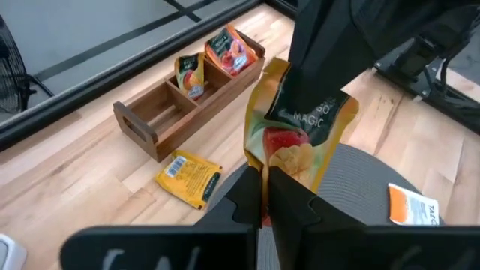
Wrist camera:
Rotate the picture 90 degrees anticlockwise: which edge, top or bottom, is the wooden tray @ 160,116 now closer to?
Answer: Bottom.
Sweeping sideways from the photo's centre, which direction gets you to the wooden tray @ 160,116 before you hit the edge, left or right?
Answer: Left.
